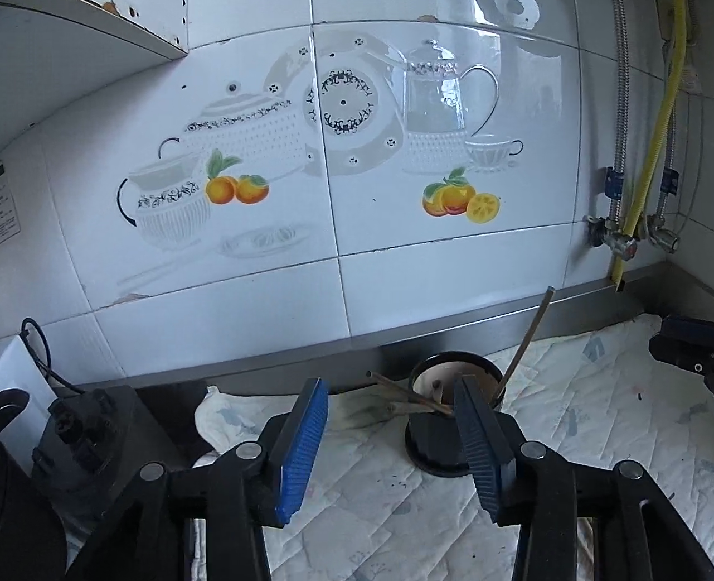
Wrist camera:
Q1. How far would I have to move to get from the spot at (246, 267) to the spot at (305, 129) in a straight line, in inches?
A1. 6.2 in.

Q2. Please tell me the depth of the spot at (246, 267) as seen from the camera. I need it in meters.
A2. 0.358 m.

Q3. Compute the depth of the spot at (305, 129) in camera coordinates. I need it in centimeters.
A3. 30.3 cm.

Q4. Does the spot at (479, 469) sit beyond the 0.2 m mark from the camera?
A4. Nope.

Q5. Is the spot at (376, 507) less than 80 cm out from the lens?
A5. Yep.

